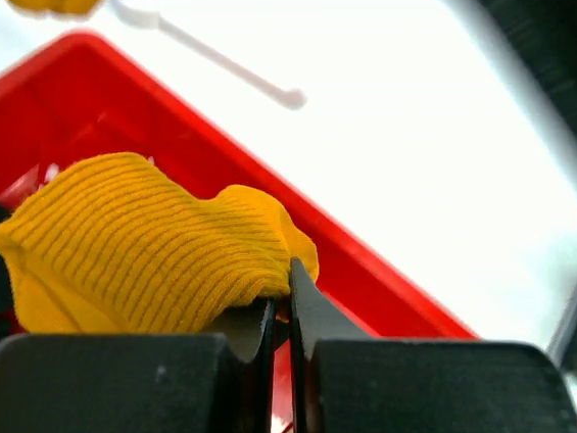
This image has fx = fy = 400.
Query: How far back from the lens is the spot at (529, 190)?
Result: 393 mm.
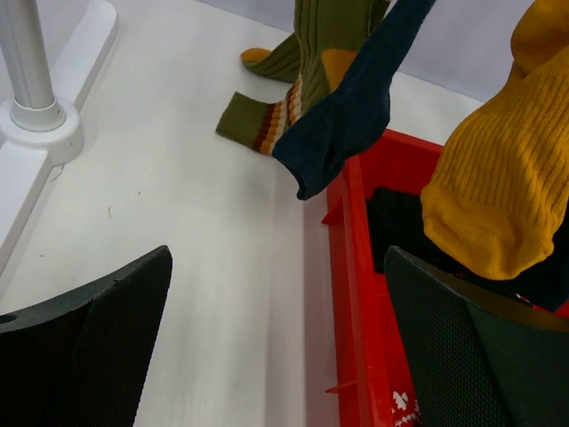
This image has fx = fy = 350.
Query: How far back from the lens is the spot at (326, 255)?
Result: 317 mm.
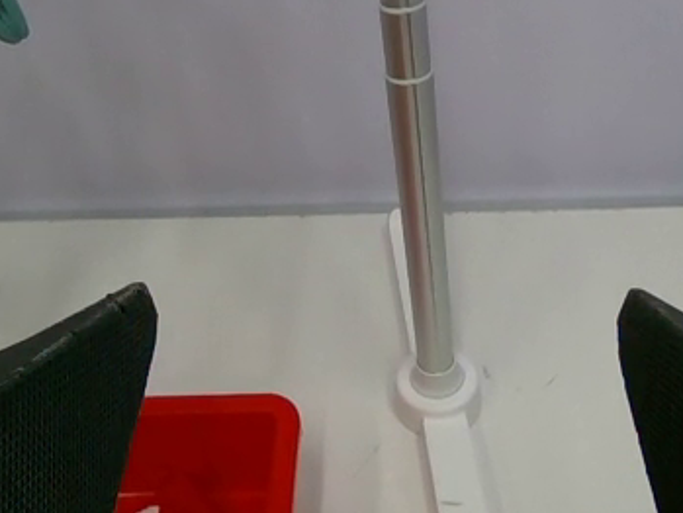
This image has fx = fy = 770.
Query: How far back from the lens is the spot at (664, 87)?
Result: 623 mm.
